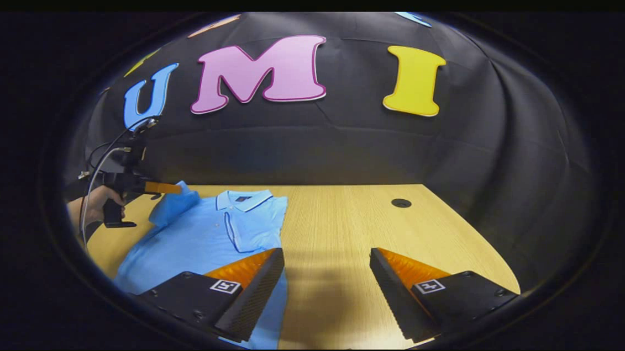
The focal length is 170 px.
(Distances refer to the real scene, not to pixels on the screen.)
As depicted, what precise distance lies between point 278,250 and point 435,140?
549 mm

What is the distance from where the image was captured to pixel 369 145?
46.2 centimetres

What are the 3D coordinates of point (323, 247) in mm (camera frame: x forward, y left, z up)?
(274, -18, -145)

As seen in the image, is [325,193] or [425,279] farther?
[325,193]

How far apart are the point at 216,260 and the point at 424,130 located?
0.639 meters

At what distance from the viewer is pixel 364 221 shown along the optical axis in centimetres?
34.4

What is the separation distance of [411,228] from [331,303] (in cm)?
24.5

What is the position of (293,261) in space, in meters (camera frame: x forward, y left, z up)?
(0.241, 0.035, -0.159)

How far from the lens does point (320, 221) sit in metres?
0.359

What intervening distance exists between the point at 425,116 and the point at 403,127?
0.089m

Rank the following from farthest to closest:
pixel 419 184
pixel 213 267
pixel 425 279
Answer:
pixel 419 184 > pixel 213 267 > pixel 425 279

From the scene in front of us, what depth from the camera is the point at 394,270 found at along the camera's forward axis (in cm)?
8.8

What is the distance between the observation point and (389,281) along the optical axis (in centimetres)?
8.0

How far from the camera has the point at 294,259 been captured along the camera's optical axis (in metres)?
0.245

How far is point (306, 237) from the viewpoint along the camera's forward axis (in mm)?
305

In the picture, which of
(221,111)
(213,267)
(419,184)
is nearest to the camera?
(213,267)

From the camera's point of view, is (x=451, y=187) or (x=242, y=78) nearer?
(x=242, y=78)

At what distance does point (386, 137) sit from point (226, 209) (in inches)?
19.98

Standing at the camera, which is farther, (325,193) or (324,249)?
(325,193)

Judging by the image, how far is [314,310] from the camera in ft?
0.468

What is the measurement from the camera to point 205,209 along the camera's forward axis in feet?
1.335

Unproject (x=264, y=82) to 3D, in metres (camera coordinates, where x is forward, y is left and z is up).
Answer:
(0.344, 0.126, 0.273)

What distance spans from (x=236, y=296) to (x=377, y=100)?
47.9cm
